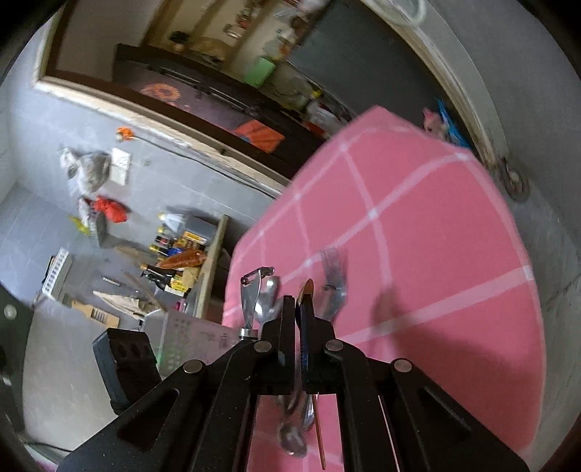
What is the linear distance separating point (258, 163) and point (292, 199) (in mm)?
502

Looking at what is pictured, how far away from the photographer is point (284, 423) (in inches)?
6.23

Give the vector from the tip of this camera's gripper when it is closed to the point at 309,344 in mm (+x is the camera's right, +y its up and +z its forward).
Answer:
(6, -3, -46)

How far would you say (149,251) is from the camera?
106.4 cm

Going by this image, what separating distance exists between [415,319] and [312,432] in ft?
0.40

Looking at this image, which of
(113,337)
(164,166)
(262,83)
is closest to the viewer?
(113,337)

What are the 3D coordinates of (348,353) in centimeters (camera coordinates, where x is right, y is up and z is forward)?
(2.0, -4.0, 7.4)

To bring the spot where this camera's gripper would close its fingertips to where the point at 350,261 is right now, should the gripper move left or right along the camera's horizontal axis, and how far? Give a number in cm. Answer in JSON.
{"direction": "right", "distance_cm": 4.5}

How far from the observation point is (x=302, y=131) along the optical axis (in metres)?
1.32

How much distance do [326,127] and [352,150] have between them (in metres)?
1.38

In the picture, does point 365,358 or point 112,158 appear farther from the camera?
point 112,158

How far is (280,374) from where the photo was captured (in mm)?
71

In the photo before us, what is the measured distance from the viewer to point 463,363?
0.220ft

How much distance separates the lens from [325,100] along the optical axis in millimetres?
1327

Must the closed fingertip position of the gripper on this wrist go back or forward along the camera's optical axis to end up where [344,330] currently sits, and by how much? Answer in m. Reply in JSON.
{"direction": "forward", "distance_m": 0.020}

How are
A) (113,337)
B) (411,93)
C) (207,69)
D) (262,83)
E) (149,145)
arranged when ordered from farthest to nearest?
(262,83)
(207,69)
(411,93)
(149,145)
(113,337)

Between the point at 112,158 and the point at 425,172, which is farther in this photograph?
the point at 112,158

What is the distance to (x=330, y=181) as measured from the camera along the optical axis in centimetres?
22.9

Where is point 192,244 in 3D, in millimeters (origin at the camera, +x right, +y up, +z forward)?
(-442, 2, 921)

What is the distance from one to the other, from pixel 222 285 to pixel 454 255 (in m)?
0.92

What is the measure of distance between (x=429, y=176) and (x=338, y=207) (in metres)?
0.10

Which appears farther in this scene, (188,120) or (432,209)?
(188,120)

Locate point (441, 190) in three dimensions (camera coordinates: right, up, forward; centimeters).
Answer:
(9.1, 3.3, 11.2)

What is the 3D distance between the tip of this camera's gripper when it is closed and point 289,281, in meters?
0.12

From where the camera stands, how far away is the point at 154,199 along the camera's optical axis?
0.79 m

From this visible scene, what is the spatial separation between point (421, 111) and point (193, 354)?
1227mm

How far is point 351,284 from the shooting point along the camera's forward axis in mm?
162
